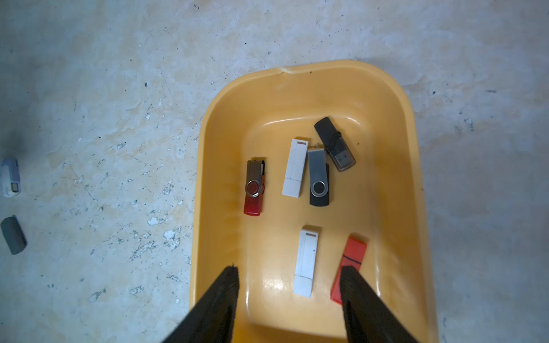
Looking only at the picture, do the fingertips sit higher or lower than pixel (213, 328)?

higher

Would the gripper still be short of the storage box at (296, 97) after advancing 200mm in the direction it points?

nope

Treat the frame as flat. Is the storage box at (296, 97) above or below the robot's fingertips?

above

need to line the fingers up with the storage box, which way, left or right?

right

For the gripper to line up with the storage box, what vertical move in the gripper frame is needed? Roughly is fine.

63mm up

